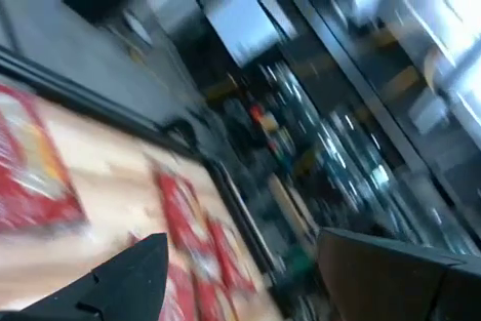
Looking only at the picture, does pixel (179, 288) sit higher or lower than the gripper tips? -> Pixel (179, 288) is lower in the picture.
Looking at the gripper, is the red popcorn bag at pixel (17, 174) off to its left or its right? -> Hmm, left.
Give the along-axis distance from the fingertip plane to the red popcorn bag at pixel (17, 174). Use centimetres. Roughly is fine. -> About 15 cm, forward only.
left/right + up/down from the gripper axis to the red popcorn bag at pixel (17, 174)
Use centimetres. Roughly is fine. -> You'd move 16 cm left and 2 cm down.
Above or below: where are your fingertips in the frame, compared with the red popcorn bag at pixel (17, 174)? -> The fingertips appear below the red popcorn bag at pixel (17, 174) in the frame.
